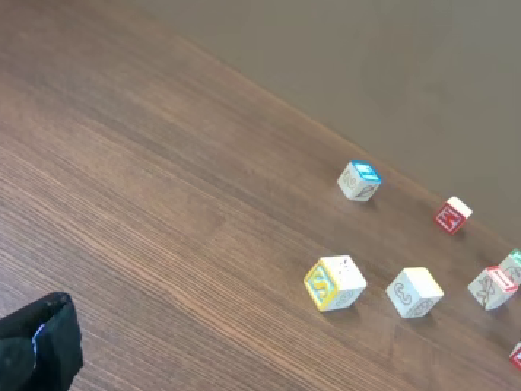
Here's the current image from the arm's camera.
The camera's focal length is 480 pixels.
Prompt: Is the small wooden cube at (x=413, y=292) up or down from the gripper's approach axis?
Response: down

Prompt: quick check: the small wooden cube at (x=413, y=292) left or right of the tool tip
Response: right

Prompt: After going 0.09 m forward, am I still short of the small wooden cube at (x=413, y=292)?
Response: yep

